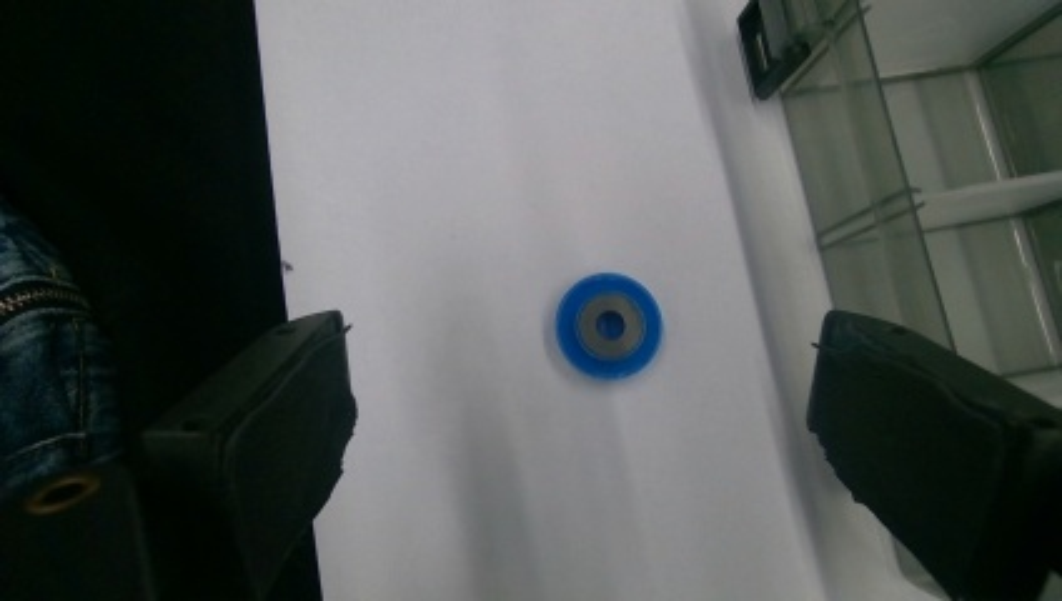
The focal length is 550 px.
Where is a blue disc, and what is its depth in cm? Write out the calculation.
Position in the image: (609, 324)
Edges: (557, 325), (659, 325)
Apparent span = 659 − 557 = 102 px
True span ≈ 2.8 cm
Depth = focal length × true span / apparent span = 550 × 2.8 / 102 = 15.1 cm
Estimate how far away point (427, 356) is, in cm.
15.1
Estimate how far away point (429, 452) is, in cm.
14.7
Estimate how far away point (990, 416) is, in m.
0.059
